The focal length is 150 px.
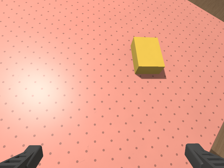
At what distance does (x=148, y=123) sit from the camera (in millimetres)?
236

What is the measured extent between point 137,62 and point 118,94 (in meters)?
0.067

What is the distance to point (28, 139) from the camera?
0.206 m

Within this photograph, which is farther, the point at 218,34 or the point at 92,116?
the point at 218,34

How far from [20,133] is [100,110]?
11.7cm

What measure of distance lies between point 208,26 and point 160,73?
20.1 centimetres

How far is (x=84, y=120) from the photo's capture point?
22.7cm

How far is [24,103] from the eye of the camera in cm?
22.7

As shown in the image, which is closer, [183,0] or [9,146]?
[9,146]

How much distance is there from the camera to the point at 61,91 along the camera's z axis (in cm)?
24.3

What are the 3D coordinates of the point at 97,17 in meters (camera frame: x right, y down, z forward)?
(-0.032, -0.149, 0.328)

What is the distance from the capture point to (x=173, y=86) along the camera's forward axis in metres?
0.272

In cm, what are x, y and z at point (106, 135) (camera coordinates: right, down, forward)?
(-0.9, 7.7, 22.0)

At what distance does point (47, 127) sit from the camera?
8.49 inches

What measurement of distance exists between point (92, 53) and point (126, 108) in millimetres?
124

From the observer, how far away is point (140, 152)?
0.216m

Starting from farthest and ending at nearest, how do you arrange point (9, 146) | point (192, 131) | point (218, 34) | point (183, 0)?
point (183, 0) > point (218, 34) > point (192, 131) > point (9, 146)

